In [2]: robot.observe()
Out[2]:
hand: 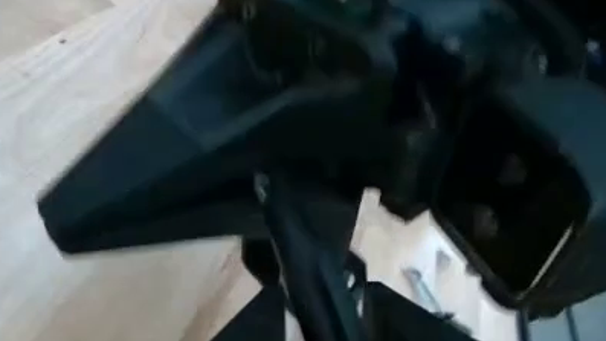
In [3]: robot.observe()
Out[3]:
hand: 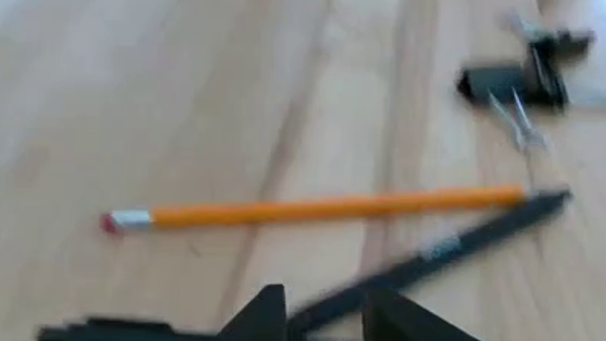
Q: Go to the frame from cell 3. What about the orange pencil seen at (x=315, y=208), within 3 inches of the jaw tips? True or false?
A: false
